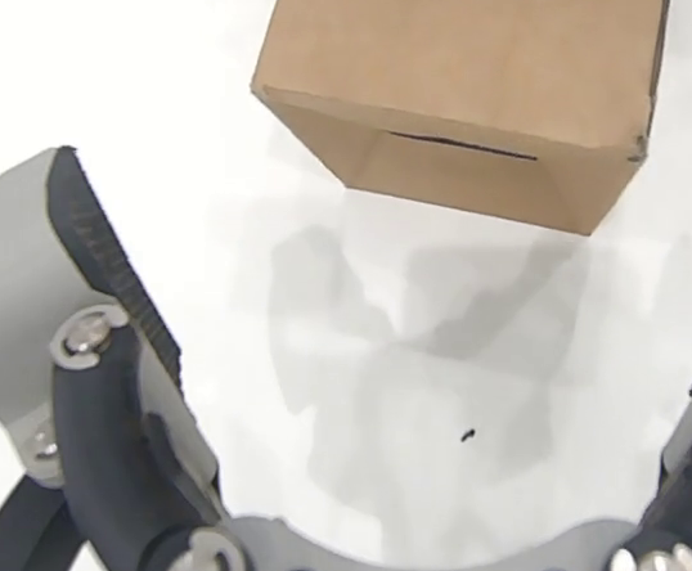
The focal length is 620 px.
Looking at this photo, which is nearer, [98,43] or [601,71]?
[601,71]

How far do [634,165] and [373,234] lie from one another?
10.0 centimetres

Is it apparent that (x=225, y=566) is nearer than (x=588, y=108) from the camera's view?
Yes

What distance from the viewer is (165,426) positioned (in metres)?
0.083

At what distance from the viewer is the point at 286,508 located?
196 millimetres

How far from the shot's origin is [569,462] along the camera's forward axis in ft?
0.585

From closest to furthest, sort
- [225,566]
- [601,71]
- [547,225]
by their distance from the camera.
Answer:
[225,566] < [601,71] < [547,225]

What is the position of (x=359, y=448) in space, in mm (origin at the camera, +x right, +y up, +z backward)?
(4, -47, -193)

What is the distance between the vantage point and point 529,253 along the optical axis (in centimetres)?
18.7

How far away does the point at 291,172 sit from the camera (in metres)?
0.209

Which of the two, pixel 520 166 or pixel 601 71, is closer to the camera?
pixel 601 71

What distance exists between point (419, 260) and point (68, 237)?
121 mm

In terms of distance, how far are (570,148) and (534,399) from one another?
0.093m

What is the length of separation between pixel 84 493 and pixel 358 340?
0.426ft

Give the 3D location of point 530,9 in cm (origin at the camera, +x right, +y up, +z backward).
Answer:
(3.7, 5.5, -11.4)

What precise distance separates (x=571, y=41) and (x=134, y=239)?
6.32 inches

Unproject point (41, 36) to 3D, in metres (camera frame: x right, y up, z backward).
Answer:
(-0.118, 0.095, -0.239)

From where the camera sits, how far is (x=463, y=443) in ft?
0.610

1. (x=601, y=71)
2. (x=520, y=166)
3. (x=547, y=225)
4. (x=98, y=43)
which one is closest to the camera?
(x=601, y=71)

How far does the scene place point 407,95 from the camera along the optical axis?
11.8 centimetres

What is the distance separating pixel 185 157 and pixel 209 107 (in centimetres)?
2.0

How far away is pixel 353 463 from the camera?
0.632 feet

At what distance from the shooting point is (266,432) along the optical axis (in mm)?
200
